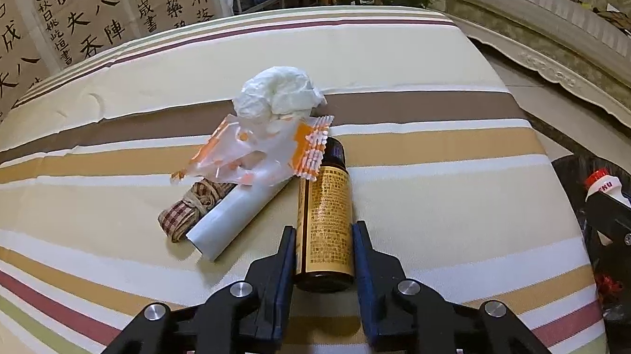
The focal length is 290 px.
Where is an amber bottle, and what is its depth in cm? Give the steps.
Pixel: (323, 219)
Opposite edges: (297, 215), (353, 215)
Size in pixels = 353 - 297 = 56 px
Actual size ≈ 2.2 cm
Distance = focal length × actual size / size in pixels = 290 × 2.2 / 56 = 11.4 cm
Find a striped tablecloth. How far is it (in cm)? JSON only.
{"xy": [437, 205], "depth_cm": 13.1}
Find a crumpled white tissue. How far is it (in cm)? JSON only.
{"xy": [278, 92], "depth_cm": 14.5}
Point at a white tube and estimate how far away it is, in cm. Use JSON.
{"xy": [236, 219], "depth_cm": 12.2}
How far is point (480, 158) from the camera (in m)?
0.15
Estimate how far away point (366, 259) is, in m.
0.09
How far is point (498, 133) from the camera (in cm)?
15.6
